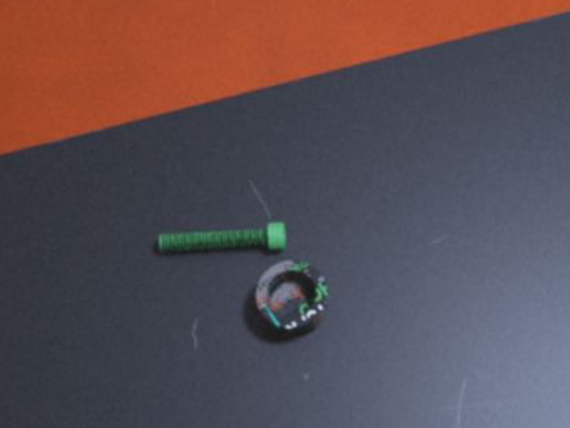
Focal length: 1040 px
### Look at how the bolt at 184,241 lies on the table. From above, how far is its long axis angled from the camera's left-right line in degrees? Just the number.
1

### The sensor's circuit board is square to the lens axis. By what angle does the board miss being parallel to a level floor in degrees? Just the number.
24

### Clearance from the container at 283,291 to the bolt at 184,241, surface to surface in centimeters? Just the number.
1.0

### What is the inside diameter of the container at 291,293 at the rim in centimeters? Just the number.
2.1

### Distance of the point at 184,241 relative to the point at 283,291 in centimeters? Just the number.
5.0

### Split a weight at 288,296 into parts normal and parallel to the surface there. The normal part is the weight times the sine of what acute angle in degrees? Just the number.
90

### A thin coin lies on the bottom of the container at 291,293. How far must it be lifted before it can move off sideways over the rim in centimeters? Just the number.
1.2

